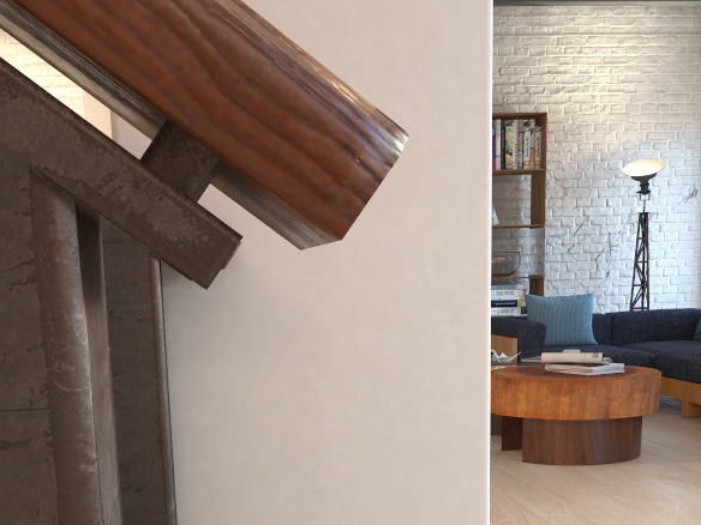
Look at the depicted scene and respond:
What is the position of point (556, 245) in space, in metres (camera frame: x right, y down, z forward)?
(1.73, -0.13, 9.18)

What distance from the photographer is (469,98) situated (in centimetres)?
132

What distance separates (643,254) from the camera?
8.98 meters

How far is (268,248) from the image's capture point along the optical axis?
4.22ft

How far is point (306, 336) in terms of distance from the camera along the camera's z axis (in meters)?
1.29

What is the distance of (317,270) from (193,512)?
33 centimetres

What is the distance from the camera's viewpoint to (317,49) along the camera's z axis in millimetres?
1297

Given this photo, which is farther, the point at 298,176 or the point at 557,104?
the point at 557,104

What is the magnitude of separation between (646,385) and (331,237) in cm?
532

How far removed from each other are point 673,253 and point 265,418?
856 cm

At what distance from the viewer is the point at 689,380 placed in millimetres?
6923

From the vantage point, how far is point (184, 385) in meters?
1.27

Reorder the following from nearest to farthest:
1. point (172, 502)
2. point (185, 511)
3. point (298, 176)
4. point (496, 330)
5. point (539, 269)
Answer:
point (298, 176) → point (172, 502) → point (185, 511) → point (496, 330) → point (539, 269)

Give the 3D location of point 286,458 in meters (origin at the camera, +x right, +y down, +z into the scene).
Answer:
(-0.08, 0.24, 1.28)

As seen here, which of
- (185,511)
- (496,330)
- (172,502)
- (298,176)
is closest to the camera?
(298,176)

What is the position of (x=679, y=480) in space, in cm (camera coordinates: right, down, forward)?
(156, 101, 490)

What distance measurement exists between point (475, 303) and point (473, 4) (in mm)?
341

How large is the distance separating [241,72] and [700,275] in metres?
9.58

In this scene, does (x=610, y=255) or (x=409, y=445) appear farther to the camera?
(x=610, y=255)

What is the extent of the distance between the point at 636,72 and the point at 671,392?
3184mm

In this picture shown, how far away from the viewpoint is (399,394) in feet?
4.29

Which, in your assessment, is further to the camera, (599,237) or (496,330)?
(599,237)

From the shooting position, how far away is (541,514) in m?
4.25
